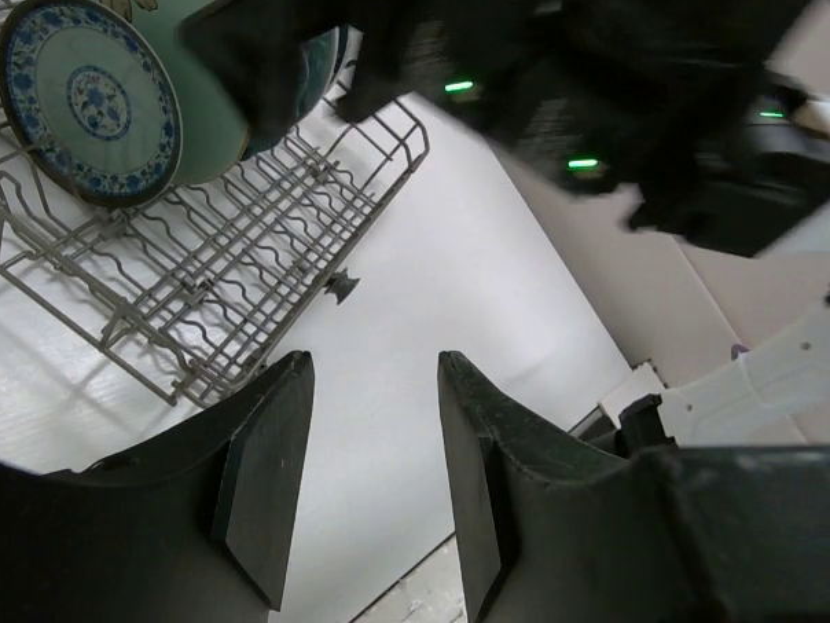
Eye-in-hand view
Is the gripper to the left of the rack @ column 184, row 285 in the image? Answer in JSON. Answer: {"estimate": false}
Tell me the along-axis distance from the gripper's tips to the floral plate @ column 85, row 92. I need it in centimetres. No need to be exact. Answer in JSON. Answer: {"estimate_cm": 28}
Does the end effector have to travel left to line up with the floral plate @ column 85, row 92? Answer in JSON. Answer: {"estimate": true}
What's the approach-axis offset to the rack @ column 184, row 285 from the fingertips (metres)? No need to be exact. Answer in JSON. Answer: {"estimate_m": 0.21}
